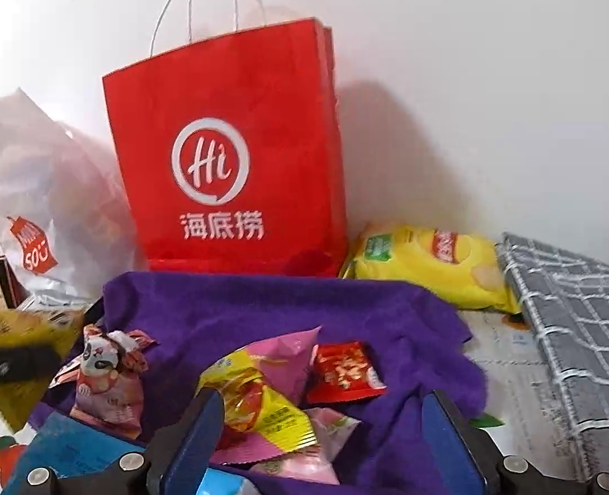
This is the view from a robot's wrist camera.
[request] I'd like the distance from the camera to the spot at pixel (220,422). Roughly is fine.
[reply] 4 in
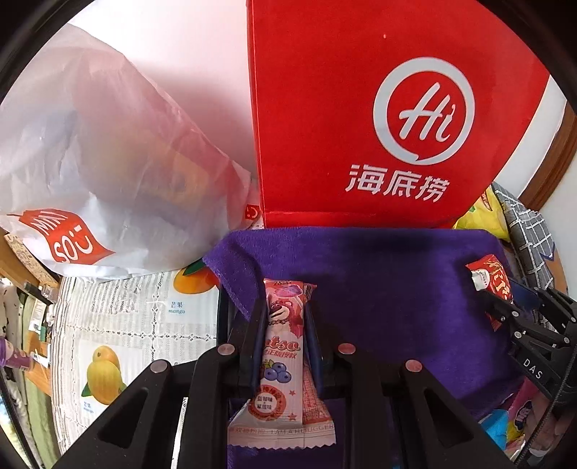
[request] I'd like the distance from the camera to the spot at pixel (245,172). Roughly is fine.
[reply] 9 in
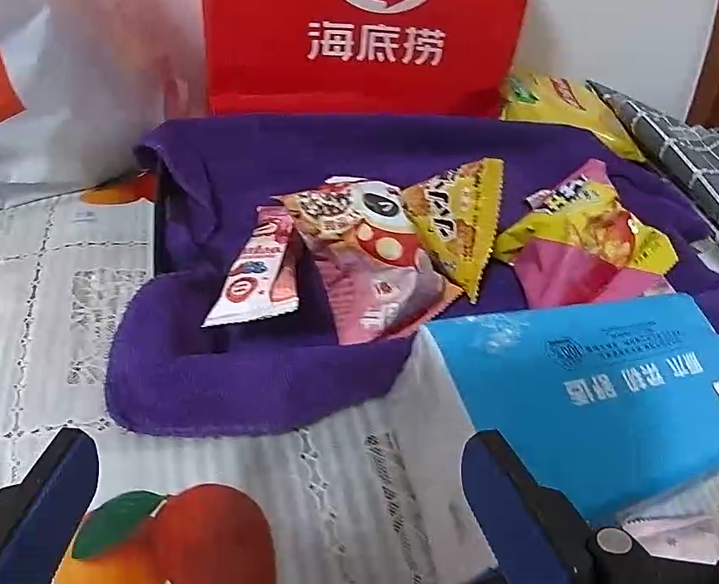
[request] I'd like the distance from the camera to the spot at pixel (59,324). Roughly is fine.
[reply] 9 in
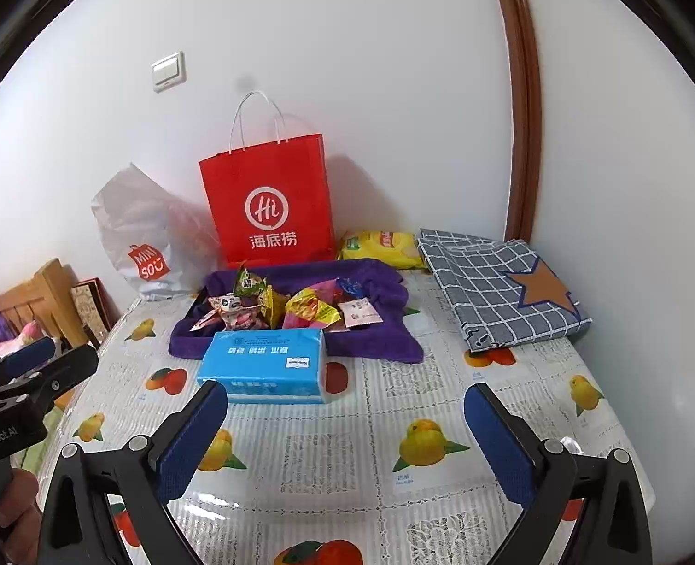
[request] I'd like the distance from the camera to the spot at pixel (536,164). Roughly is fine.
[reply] 20 in
